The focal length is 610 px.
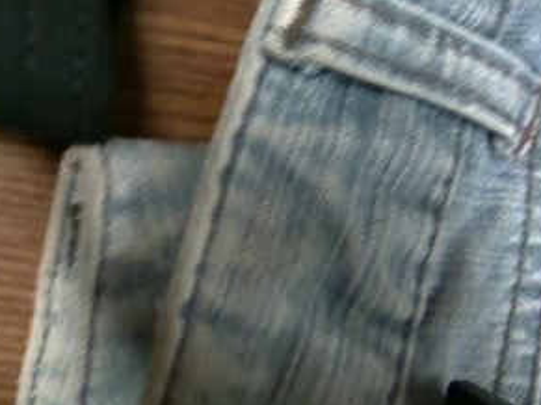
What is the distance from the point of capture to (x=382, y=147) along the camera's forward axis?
108mm

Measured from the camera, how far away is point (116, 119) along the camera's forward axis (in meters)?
0.11

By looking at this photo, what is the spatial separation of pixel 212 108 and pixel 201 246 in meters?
0.03

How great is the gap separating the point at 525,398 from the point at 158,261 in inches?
2.90

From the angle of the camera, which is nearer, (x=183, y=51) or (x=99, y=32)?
(x=99, y=32)

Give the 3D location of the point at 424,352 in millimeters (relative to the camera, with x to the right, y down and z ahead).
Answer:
(26, 26, 113)

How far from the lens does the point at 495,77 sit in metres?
0.12

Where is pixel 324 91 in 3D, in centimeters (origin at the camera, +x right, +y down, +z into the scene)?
(0.8, -1.8, 10.3)

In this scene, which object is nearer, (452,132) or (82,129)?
(82,129)

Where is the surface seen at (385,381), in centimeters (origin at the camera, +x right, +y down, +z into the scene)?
(1.9, 3.1, 11.0)

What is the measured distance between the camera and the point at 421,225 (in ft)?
0.37

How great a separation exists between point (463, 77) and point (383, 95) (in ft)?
0.05

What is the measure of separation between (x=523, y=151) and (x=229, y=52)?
57 mm

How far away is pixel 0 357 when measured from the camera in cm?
10.0

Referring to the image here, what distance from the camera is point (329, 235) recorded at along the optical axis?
0.10 metres

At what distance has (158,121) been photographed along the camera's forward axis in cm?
10.9

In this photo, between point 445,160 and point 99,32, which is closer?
point 99,32

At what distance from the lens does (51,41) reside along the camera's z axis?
88 millimetres

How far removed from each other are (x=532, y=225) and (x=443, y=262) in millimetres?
20

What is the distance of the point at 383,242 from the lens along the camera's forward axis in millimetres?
109
